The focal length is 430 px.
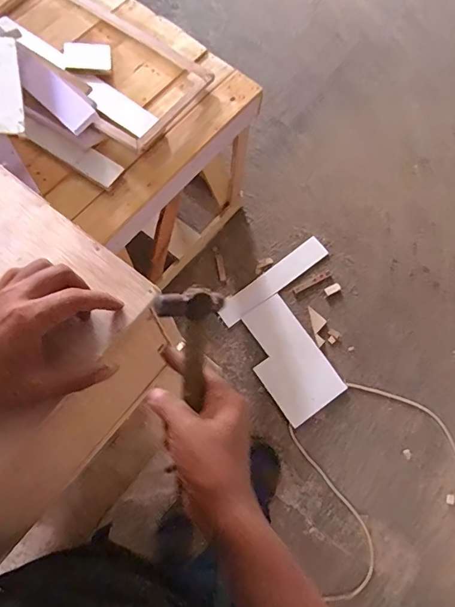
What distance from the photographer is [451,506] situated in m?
1.324

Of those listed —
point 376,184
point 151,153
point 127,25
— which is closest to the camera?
point 151,153

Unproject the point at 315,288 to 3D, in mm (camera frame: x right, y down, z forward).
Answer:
(312, -52, 1530)

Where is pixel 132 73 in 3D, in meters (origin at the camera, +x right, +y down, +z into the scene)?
(-0.242, -0.582, 1.088)

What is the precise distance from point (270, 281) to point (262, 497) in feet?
2.337

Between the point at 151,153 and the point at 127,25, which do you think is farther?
the point at 127,25

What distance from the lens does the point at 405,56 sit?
1841 mm

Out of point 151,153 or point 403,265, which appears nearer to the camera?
point 151,153

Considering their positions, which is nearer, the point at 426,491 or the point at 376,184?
the point at 426,491

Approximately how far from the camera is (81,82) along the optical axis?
1.033 meters

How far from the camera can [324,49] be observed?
184.2 centimetres

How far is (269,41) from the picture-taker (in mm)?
1880

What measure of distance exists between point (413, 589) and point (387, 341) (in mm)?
752

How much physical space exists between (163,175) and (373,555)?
48.33 inches

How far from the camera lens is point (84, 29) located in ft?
3.688

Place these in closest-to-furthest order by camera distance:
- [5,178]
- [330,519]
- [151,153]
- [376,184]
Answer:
[5,178] → [151,153] → [330,519] → [376,184]

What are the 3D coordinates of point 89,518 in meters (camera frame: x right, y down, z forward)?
(-0.209, 0.325, 0.650)

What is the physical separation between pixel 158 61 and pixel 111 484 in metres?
1.011

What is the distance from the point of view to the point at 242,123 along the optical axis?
3.668 ft

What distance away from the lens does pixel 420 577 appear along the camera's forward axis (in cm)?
129.1

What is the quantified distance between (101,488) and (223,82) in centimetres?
97.4

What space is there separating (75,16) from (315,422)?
4.471ft

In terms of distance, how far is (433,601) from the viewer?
1253mm
